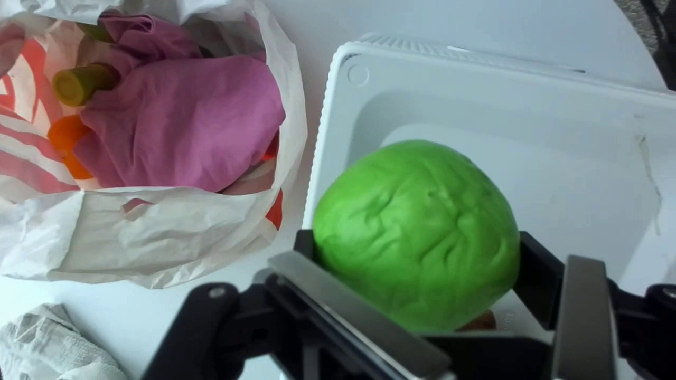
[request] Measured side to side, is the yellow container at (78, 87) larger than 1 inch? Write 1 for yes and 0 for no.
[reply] 1
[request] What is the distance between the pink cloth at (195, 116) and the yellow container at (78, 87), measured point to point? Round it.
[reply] roughly 5 inches
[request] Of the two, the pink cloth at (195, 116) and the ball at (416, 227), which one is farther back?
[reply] the pink cloth
